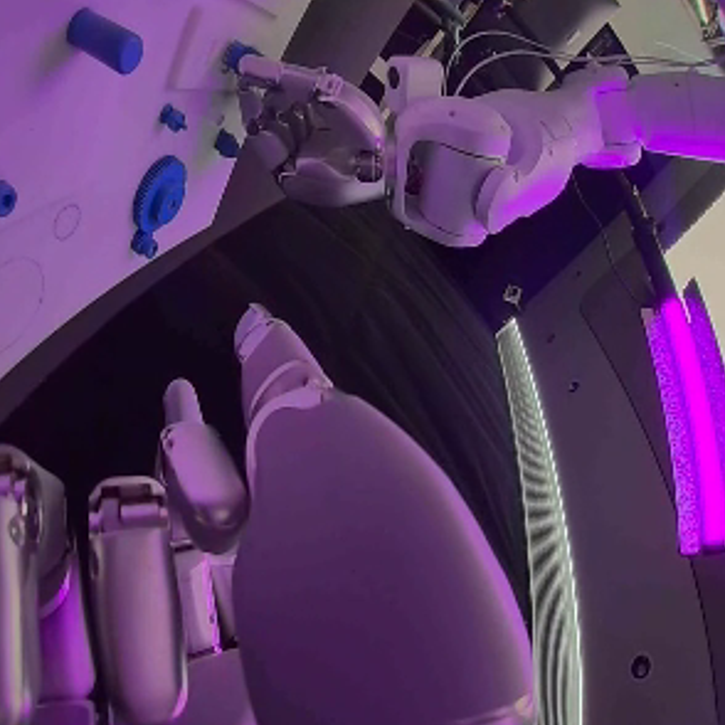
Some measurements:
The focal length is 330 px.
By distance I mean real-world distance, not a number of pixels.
Going straight from the spot at pixel (x=373, y=250) to the spot at pixel (x=297, y=267) covers 0.7 meters.
The depth of the spot at pixel (x=373, y=250) is 1.9 meters.
Measured from the camera, the spot at pixel (x=107, y=183) is 0.2 meters away.
